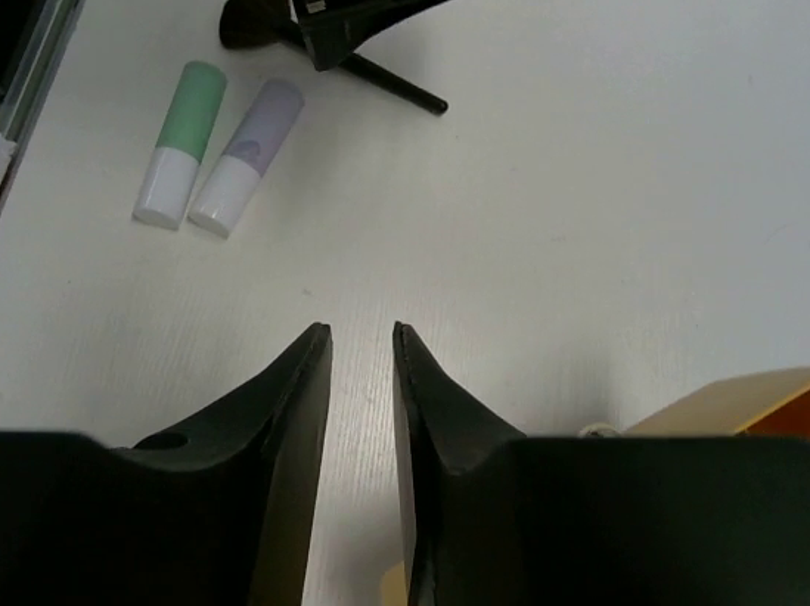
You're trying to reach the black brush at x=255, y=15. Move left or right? left
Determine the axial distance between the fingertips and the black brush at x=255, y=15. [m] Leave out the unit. 0.350
